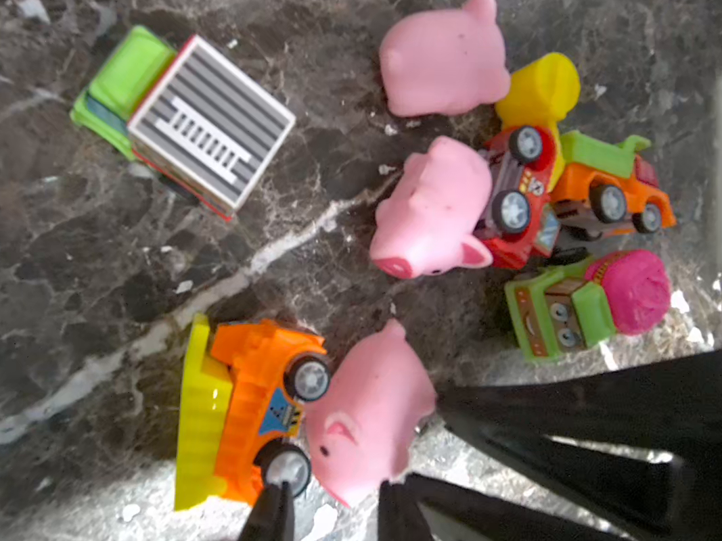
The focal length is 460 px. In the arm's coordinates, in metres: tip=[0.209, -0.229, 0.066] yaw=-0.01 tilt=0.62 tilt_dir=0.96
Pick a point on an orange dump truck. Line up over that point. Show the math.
Orange dump truck: at (239, 406)
Spot straight below the gripper: (304, 460)
Gap right in the picture ≈ -0.015 m
Gap up in the picture ≈ 0.013 m
Picture right, in the arm's axes = (cos(yaw), sin(yaw)) = (cos(-0.01), sin(-0.01)) = (1.000, -0.010)
Picture up, in the arm's axes = (-sin(yaw), cos(yaw)) = (0.010, 1.000)
Move = gap right * picture right + gap up * picture up = -0.015 * (1.000, -0.010) + 0.013 * (0.010, 1.000) = (-0.015, 0.013) m
Target = tip + move = (0.209, -0.229) + (-0.015, 0.013) = (0.194, -0.216) m
Distance to move = sqrt((-0.015)^2 + 0.013^2) = 0.01985 m
Lined up to begin with (within 0.02 m)? 0.01985 < 0.02, so yes
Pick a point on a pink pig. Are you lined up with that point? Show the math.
Pink pig: at (367, 415)
Spot straight below the gripper: (304, 460)
Gap right in the picture ≈ 0.021 m
Gap up in the picture ≈ 0.006 m
Picture right, in the arm's axes = (cos(yaw), sin(yaw)) = (cos(-0.01), sin(-0.01)) = (1.000, -0.010)
Picture up, in the arm's axes = (-sin(yaw), cos(yaw)) = (0.010, 1.000)
Move = gap right * picture right + gap up * picture up = 0.021 * (1.000, -0.010) + 0.006 * (0.010, 1.000) = (0.021, 0.006) m
Target = tip + move = (0.209, -0.229) + (0.021, 0.006) = (0.230, -0.223) m
Distance to move = sqrt(0.021^2 + 0.006^2) = 0.022 m
Lined up (within 0.02 m)? 0.022 >= 0.02, so no
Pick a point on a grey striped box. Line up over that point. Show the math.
Grey striped box: at (191, 118)
Spot straight below the gripper: (304, 460)
Gap right in the picture ≈ -0.028 m
Gap up in the picture ≈ 0.077 m
Picture right, in the arm's axes = (cos(yaw), sin(yaw)) = (cos(-0.01), sin(-0.01)) = (1.000, -0.010)
Picture up, in the arm's axes = (-sin(yaw), cos(yaw)) = (0.010, 1.000)
Move = gap right * picture right + gap up * picture up = -0.028 * (1.000, -0.010) + 0.077 * (0.010, 1.000) = (-0.027, 0.077) m
Target = tip + move = (0.209, -0.229) + (-0.027, 0.077) = (0.182, -0.152) m
Distance to move = sqrt((-0.027)^2 + 0.077^2) = 0.082 m
Lined up to begin with (within 0.02 m)? 0.082 >= 0.02, so no
